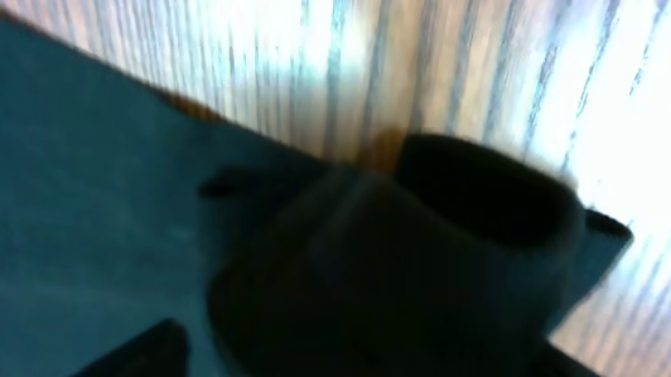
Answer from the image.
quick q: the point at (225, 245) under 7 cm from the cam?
no

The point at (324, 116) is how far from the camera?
10.8 cm

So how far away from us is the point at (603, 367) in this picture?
13.0 cm

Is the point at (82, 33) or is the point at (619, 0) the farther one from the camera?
the point at (82, 33)

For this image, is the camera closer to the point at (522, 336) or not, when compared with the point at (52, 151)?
yes

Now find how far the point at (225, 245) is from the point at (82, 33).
7.0 cm

